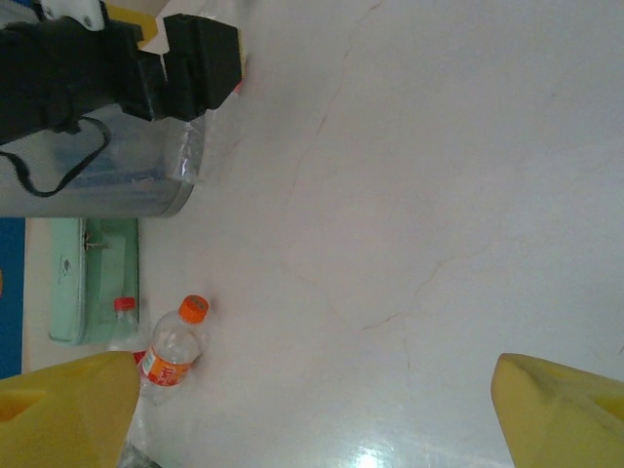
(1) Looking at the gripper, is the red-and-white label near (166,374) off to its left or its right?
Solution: Left
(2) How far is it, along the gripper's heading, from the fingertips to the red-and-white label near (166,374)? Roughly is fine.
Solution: About 0.25 metres
